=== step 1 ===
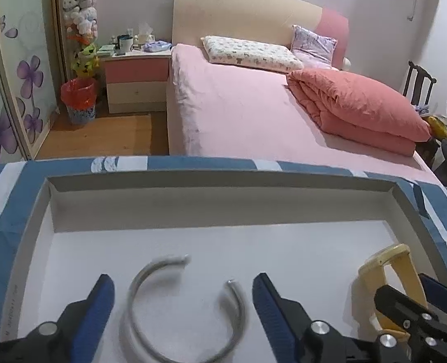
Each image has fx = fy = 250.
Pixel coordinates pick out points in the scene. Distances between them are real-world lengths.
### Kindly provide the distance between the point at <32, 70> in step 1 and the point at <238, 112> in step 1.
Straight line: 127.8 cm.

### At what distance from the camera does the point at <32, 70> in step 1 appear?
Approximately 111.9 cm.

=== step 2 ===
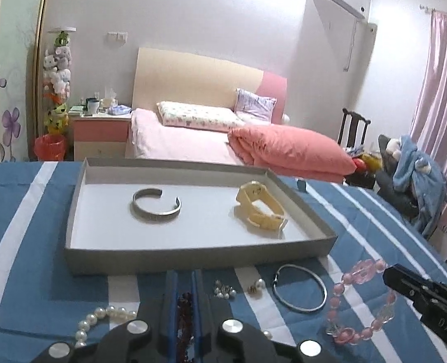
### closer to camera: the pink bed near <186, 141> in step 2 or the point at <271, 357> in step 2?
Going with the point at <271, 357> in step 2.

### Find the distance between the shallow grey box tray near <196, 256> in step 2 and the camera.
Approximately 23.2 cm.

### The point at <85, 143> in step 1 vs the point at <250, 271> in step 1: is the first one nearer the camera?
no

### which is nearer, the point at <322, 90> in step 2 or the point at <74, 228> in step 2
Closer: the point at <74, 228> in step 2

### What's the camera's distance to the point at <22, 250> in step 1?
Roughly 10.5 cm.

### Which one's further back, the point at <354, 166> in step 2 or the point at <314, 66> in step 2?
The point at <314, 66> in step 2, by depth.

